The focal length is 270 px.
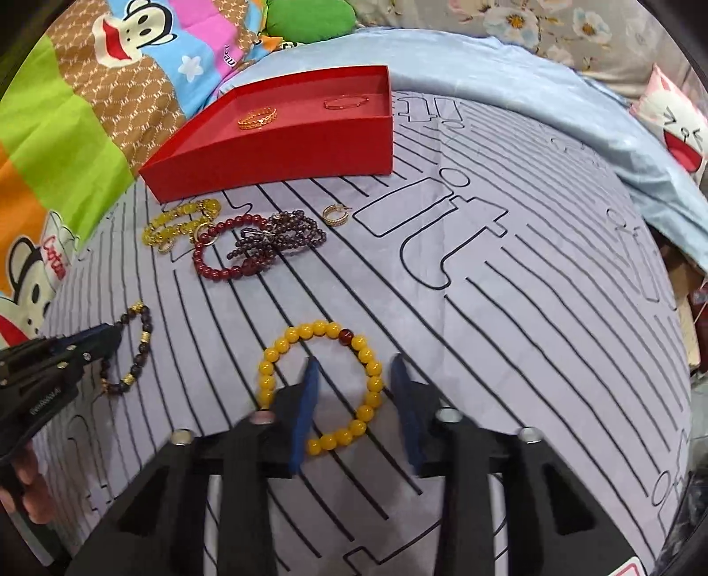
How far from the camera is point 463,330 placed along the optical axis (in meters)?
0.131

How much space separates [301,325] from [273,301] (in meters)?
0.025

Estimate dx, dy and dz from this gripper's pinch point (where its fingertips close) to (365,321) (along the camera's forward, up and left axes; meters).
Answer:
(0.011, 0.025, -0.004)

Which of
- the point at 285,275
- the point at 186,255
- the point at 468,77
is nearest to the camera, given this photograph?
the point at 285,275

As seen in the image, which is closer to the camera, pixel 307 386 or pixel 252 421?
pixel 252 421

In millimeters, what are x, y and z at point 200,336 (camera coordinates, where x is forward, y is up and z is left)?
(144, -22, 92)

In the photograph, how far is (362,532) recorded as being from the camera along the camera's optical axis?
87 mm

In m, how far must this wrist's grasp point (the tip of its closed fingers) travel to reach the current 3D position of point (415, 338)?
0.033

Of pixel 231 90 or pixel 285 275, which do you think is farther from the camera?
pixel 231 90

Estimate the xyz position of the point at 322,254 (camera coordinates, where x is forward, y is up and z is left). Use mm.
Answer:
(164, 26, 20)

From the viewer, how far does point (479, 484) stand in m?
0.050

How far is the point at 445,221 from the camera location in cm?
16.9

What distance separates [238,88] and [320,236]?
1.152 feet

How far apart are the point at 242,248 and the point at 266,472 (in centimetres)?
13.6

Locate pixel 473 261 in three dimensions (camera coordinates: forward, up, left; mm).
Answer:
(151, 22, -70)

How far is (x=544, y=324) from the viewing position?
12.6 centimetres

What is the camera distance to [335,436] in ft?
0.362

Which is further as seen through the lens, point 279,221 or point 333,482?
point 279,221

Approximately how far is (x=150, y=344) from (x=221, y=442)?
121 mm

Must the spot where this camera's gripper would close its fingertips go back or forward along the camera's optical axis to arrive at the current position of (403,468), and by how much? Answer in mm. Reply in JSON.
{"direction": "back", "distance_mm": 28}

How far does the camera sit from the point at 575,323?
0.124m

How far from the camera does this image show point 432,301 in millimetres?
142

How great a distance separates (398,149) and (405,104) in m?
0.137

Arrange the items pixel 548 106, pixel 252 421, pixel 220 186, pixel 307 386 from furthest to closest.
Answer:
pixel 548 106, pixel 220 186, pixel 307 386, pixel 252 421

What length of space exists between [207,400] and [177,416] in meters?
0.024

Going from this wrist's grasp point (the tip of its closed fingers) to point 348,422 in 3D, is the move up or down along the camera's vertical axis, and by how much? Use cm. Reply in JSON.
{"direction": "down", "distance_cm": 1.9}

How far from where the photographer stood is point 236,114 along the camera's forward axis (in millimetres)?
332
